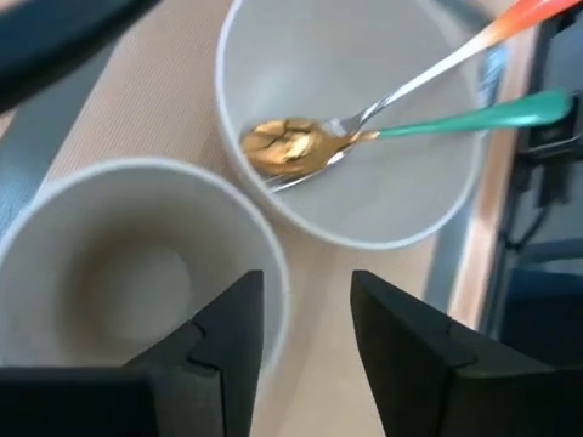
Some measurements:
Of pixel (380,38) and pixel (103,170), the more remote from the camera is pixel (380,38).
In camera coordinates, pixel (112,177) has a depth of 0.123 meters.
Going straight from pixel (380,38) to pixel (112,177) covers 0.184 meters.
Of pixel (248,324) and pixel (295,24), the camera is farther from pixel (295,24).
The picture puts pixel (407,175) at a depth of 0.242 meters.
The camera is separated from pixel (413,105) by 0.252 meters.
